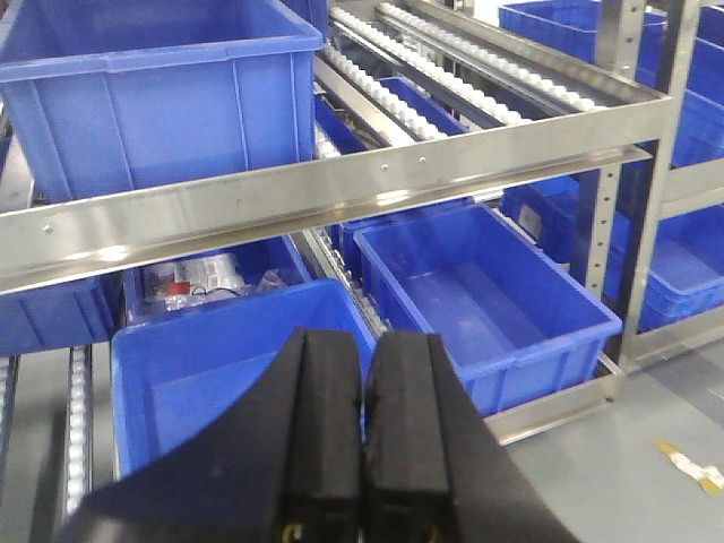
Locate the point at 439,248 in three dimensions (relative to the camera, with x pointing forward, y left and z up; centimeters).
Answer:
(136.4, -21.3, -1.3)

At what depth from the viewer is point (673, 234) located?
5.076 feet

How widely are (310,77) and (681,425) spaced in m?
1.15

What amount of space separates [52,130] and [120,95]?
0.276 ft

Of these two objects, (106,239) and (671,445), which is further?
(671,445)

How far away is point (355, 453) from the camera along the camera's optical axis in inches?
3.33

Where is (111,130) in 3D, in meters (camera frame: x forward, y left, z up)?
(0.631, 0.276, 0.128)

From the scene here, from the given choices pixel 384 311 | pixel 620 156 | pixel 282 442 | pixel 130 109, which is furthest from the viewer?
pixel 384 311

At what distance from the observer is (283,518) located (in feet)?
0.23

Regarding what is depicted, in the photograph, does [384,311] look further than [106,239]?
Yes

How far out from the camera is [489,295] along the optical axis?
130.3 cm

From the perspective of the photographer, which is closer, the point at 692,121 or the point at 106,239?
the point at 106,239

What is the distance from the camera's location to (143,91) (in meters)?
0.62

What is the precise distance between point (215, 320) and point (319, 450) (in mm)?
997

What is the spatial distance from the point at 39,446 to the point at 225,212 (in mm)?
1083

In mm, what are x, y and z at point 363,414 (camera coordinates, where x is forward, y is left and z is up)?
(94, -2, -29)

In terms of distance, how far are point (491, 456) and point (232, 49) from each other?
23.72 inches

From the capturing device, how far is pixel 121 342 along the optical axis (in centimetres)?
95.9

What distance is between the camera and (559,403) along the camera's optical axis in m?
1.14

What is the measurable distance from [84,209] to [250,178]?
190 millimetres

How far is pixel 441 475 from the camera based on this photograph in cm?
7.4

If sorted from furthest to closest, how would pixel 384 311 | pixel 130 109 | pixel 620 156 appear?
pixel 384 311, pixel 620 156, pixel 130 109

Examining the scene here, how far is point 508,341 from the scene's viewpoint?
1.19 m
